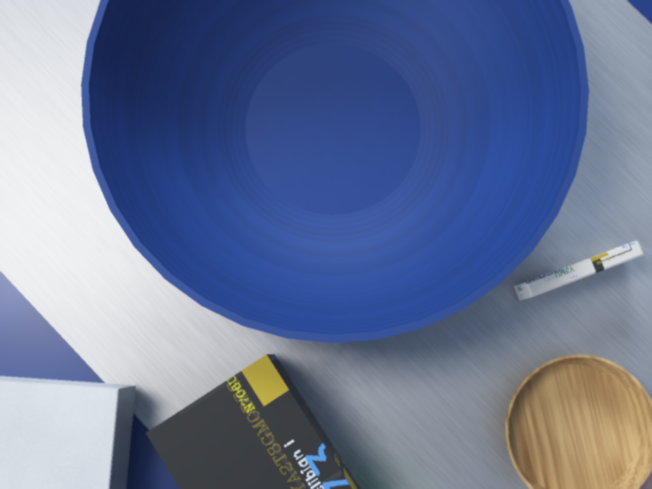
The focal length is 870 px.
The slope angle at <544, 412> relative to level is 0 degrees.
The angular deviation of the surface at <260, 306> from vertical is 25 degrees.
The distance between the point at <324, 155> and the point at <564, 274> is 117 millimeters.
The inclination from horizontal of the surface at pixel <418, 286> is 56 degrees.
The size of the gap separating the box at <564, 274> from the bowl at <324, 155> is 26 millimeters.
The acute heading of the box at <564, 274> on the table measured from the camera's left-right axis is 20 degrees.
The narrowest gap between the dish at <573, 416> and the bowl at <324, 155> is 55 millimeters.
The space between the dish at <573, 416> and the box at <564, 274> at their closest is 28 millimeters.
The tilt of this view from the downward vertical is 7 degrees.
